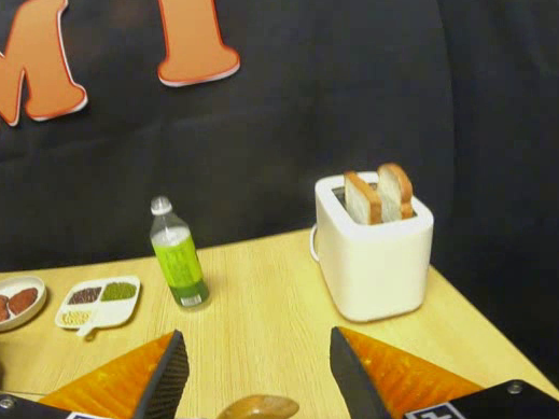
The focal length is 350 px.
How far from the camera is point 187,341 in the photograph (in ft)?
1.54

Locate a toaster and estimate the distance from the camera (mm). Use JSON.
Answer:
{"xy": [374, 250], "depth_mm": 397}

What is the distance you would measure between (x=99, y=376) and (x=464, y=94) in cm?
86.6

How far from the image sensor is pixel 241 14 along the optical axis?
591 millimetres

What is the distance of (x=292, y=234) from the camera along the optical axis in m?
0.76

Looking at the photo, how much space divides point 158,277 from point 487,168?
2.558 feet

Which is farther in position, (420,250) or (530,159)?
(530,159)

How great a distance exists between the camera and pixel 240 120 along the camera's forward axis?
27.18 inches

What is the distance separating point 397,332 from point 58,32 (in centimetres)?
88.2

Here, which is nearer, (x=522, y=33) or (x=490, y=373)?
(x=490, y=373)

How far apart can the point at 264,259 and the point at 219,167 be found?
242 millimetres

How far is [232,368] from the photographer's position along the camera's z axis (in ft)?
1.35

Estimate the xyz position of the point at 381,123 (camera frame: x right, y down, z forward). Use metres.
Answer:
(0.238, -0.218, 0.741)

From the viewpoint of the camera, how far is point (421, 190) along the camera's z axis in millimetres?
833

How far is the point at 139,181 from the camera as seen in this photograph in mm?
712

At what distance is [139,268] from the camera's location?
27.62 inches

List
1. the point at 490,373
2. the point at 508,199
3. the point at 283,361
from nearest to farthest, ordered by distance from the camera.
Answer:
the point at 490,373 < the point at 283,361 < the point at 508,199

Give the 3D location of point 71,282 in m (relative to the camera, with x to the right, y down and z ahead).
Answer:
(-0.466, 0.201, 0.666)
